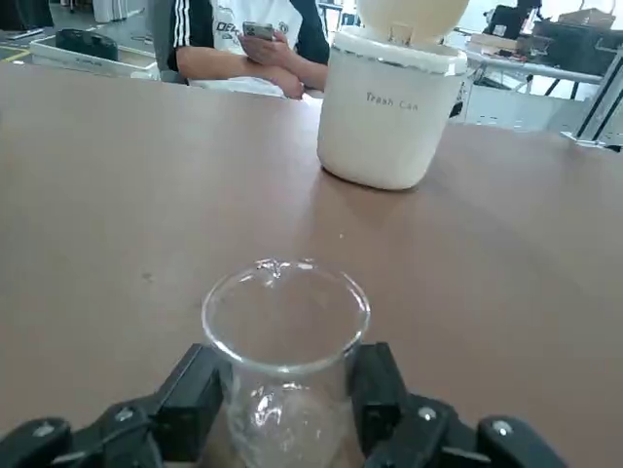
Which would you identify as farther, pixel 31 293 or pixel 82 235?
pixel 82 235

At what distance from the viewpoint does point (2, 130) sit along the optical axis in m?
0.377

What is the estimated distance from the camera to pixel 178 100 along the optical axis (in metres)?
0.544

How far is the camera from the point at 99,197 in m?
0.304

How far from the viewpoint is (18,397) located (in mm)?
164

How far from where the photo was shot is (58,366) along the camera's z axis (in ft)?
0.584

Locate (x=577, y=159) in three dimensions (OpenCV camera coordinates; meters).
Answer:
(0.444, -0.133, 0.630)

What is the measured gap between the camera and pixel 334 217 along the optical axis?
1.103ft

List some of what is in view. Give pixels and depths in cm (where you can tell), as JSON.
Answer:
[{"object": "measuring cup", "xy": [284, 336]}, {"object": "seated person", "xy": [249, 44], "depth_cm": 101.3}]

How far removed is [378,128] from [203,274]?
0.213 meters

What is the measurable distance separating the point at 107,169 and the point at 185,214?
0.105 m

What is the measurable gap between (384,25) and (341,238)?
0.258 meters

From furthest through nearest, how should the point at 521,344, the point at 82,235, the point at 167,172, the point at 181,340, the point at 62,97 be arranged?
the point at 62,97 > the point at 167,172 > the point at 82,235 > the point at 521,344 > the point at 181,340

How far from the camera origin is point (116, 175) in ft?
1.107

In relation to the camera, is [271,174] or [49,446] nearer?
[49,446]

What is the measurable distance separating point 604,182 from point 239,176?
0.530 m

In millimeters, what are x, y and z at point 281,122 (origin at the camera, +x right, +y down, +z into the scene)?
(-47, -166, 540)

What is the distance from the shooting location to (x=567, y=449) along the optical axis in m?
0.184
